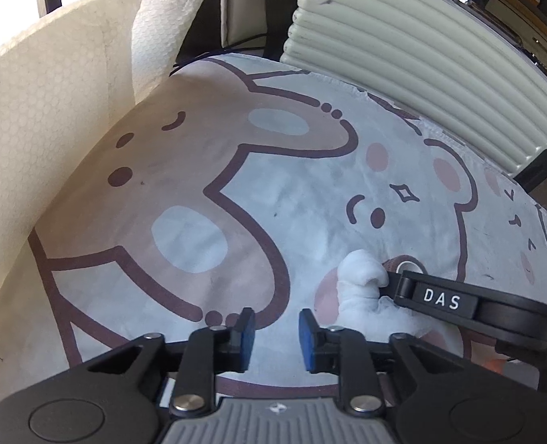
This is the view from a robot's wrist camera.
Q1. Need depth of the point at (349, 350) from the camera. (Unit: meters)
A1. 0.083 m

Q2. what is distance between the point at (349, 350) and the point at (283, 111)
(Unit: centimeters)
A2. 25.7 cm

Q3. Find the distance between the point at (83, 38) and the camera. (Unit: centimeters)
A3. 13.2 cm

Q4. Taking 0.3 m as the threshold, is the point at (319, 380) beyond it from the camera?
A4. Nope

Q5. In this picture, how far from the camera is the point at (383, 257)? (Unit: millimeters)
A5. 223 mm

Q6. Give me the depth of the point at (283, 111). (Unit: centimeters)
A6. 28.1 cm

